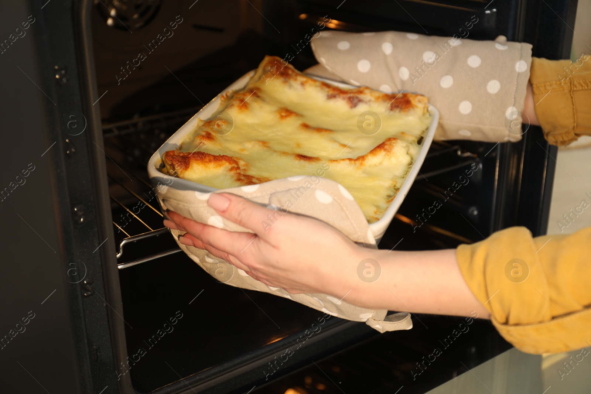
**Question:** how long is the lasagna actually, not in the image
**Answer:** 24.6 centimetres

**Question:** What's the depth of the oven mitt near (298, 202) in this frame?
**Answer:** 61.6 centimetres

